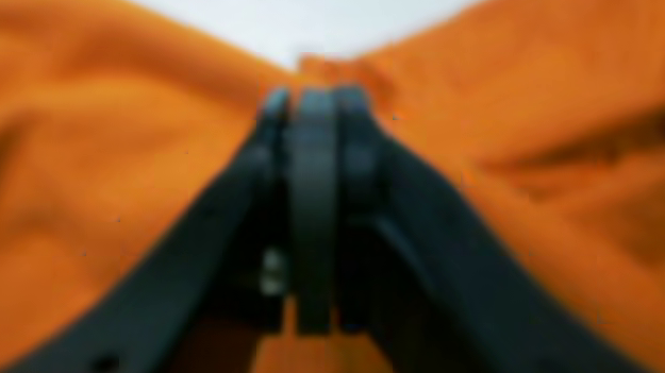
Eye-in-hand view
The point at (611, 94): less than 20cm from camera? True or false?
True
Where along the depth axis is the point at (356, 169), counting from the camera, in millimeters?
Around 90mm.
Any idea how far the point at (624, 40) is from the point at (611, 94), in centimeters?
Roughly 1.7cm in a straight line.
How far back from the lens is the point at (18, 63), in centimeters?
Its depth is about 16.5cm.
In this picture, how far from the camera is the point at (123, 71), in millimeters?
The camera is 167mm from the point at (123, 71).
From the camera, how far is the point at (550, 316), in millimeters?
Its depth is about 66mm.
